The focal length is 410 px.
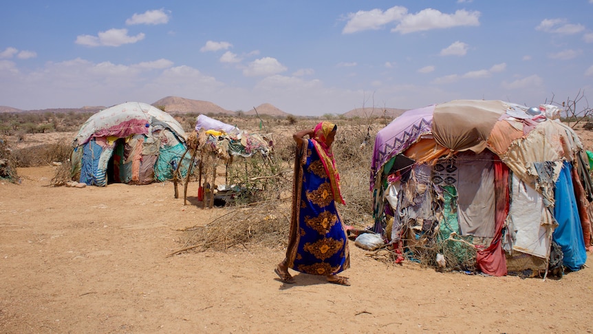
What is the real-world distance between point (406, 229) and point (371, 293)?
1.37 metres

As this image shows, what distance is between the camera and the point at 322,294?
414cm

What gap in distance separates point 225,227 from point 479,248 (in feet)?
11.1

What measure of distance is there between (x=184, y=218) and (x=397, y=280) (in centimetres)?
438

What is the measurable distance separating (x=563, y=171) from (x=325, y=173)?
3.11 m

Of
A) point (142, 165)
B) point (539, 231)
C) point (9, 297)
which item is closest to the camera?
point (9, 297)

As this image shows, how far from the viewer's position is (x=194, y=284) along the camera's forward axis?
4465 millimetres

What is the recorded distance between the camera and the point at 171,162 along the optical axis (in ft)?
38.9

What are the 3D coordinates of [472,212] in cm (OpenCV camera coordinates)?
(221, 57, 512)

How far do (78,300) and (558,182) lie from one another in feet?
18.0

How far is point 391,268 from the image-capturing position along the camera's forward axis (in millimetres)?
5094

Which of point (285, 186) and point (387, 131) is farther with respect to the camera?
point (285, 186)

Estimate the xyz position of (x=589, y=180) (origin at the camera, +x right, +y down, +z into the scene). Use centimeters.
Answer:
(384, 17, 533)

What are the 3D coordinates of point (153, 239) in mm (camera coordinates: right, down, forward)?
(-2181, 1098, 6195)

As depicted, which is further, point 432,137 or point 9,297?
point 432,137

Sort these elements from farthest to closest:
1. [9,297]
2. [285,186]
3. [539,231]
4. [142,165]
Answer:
[142,165] > [285,186] > [539,231] > [9,297]

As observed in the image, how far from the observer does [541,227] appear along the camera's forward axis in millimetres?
4836

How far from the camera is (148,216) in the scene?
7.81m

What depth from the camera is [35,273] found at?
186 inches

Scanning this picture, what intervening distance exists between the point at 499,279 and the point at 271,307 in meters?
2.77

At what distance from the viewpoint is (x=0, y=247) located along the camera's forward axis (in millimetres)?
5680

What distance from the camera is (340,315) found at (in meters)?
3.72

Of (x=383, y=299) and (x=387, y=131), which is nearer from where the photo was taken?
(x=383, y=299)
